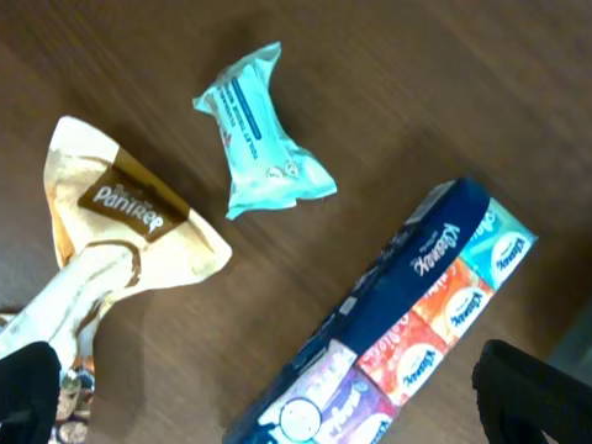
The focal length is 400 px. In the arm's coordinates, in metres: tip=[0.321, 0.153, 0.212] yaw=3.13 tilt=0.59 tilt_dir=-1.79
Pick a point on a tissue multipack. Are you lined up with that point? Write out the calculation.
Tissue multipack: pixel (406, 333)
Going straight down, the gripper lands at: (243, 298)
Gap right in the picture ≈ 0.109 m
Gap up in the picture ≈ -0.021 m
Picture right, in the arm's axes = (cos(yaw), sin(yaw)) = (cos(3.13), sin(3.13)) = (-1.000, 0.012)
Picture up, in the arm's axes = (-sin(yaw), cos(yaw)) = (-0.012, -1.000)
Move = gap right · picture right + gap up · picture up = 0.109 · (-1.000, 0.012) + (-0.021) · (-0.012, -1.000) = (-0.109, 0.022) m
Target = tip + move = (0.321, 0.153) + (-0.109, 0.022) = (0.212, 0.175) m
Distance to move = √((-0.109)² + 0.022²) = 0.111 m
Lined up (within 0.02 m)? 0.111 ≥ 0.02, so no
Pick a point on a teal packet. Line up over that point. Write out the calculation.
Teal packet: pixel (262, 130)
Going straight down, the gripper lands at: (243, 298)
Gap right in the picture ≈ 0.009 m
Gap up in the picture ≈ 0.120 m
Picture right, in the arm's axes = (cos(yaw), sin(yaw)) = (cos(3.13), sin(3.13)) = (-1.000, 0.012)
Picture up, in the arm's axes = (-sin(yaw), cos(yaw)) = (-0.012, -1.000)
Move = gap right · picture right + gap up · picture up = 0.009 · (-1.000, 0.012) + 0.120 · (-0.012, -1.000) = (-0.010, -0.120) m
Target = tip + move = (0.321, 0.153) + (-0.010, -0.120) = (0.311, 0.033) m
Distance to move = √((-0.010)² + (-0.120)²) = 0.120 m
Already lined up (within 0.02 m)? 0.120 ≥ 0.02, so no
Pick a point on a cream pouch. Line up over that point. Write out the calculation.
Cream pouch: pixel (122, 222)
Going straight down, the gripper lands at: (243, 298)
Gap right in the picture ≈ -0.084 m
Gap up in the picture ≈ 0.053 m
Picture right, in the arm's axes = (cos(yaw), sin(yaw)) = (cos(3.13), sin(3.13)) = (-1.000, 0.012)
Picture up, in the arm's axes = (-sin(yaw), cos(yaw)) = (-0.012, -1.000)
Move = gap right · picture right + gap up · picture up = -0.084 · (-1.000, 0.012) + 0.053 · (-0.012, -1.000) = (0.083, -0.054) m
Target = tip + move = (0.321, 0.153) + (0.083, -0.054) = (0.404, 0.099) m
Distance to move = √(0.083² + (-0.054)²) = 0.099 m
Already lined up (within 0.02 m)? 0.099 ≥ 0.02, so no
